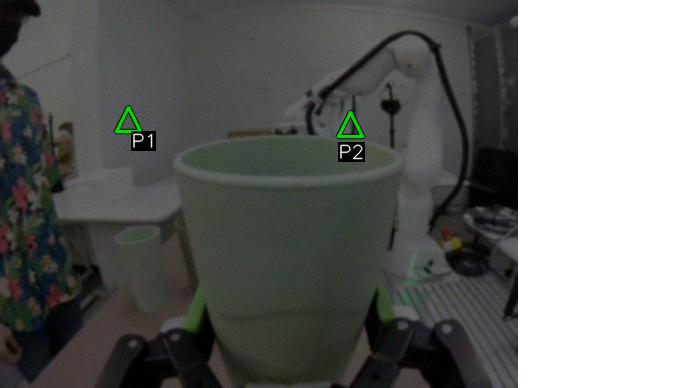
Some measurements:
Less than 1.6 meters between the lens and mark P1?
no

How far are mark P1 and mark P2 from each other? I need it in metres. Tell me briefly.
Looks like 1.69 meters.

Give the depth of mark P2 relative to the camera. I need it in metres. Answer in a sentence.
I'd estimate 1.83 meters.

